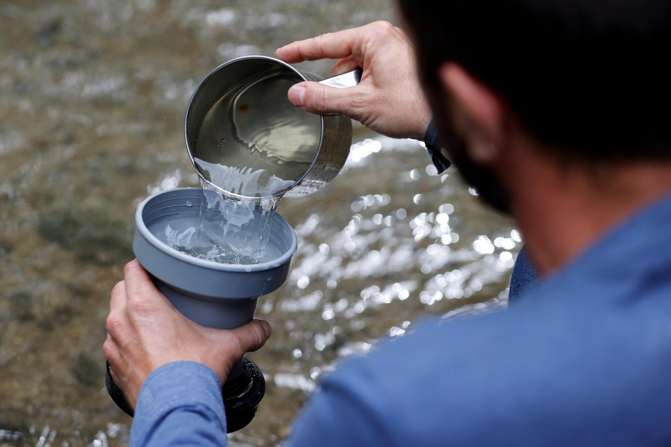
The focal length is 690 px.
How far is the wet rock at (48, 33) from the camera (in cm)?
466.0
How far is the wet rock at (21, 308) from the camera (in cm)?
260.4
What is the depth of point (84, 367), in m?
2.389
